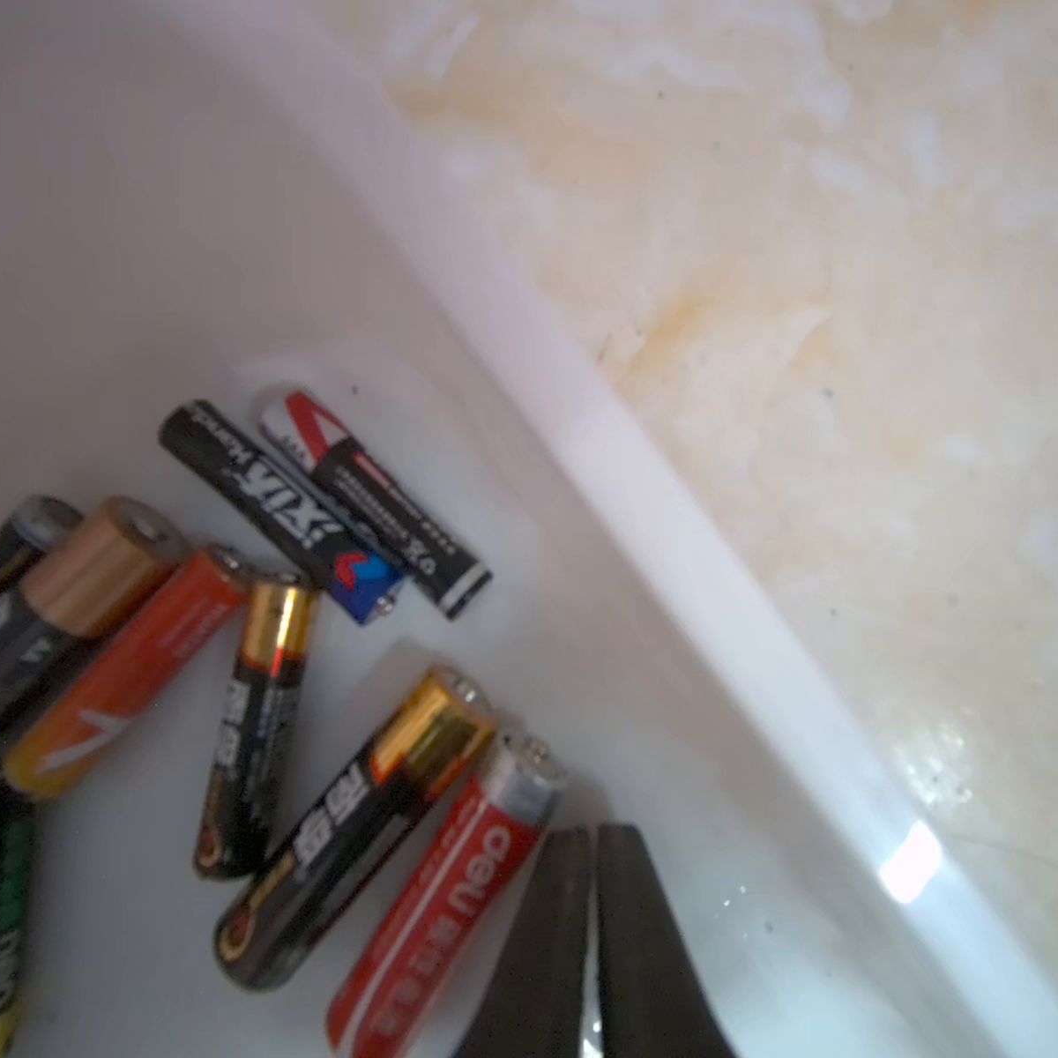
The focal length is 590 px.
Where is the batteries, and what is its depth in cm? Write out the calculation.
Location: (273, 723)
Opposite edges: (224, 879), (288, 576)
Size in pixels = sqrt((288 - 224)^2 + (879 - 576)^2) = 310 px
Physical size: about 4.5 cm
Depth = focal length * physical size / size in pixels = 590 * 4.5 / 310 = 8.6 cm
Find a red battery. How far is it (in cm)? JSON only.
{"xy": [456, 889], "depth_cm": 8.7}
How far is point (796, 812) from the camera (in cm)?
9.7
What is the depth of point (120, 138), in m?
0.10
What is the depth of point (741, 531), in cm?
10.0
